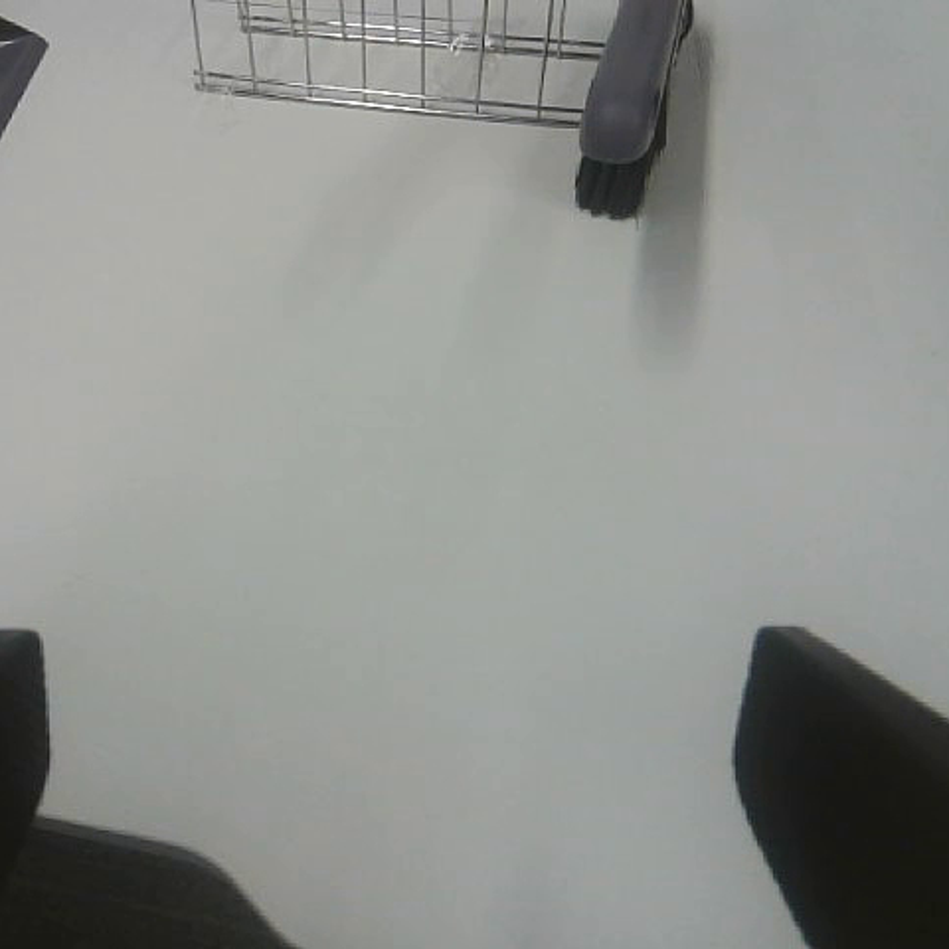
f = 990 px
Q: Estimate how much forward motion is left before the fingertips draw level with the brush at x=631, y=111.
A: About 28 cm along the axis.
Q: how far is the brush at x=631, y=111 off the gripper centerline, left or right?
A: For the brush at x=631, y=111: 9 cm to the right.
